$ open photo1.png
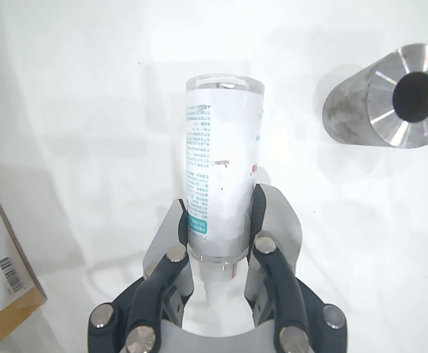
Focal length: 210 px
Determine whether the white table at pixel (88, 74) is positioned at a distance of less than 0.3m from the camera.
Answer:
yes
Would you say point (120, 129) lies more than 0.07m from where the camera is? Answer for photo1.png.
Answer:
yes
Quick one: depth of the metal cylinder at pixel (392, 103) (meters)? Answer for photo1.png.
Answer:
around 0.071m
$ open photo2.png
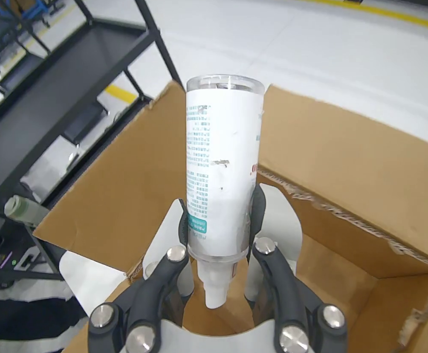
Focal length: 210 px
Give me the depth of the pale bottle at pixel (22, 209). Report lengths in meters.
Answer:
around 0.630m
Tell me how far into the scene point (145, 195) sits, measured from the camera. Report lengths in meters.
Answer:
around 0.260m
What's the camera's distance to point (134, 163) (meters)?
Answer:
around 0.244m
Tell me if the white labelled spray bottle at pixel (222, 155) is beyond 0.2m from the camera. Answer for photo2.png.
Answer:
no
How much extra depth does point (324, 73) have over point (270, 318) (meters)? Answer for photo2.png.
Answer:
around 1.271m
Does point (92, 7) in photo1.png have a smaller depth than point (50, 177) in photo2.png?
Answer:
yes
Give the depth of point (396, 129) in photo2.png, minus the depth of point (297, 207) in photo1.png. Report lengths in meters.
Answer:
0.102m
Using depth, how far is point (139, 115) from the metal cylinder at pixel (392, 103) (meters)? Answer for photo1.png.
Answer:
around 0.135m
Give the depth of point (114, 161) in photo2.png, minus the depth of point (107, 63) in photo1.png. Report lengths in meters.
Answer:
0.097m
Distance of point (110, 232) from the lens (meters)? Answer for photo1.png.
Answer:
around 0.167m
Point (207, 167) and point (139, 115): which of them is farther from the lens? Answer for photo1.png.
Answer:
point (139, 115)
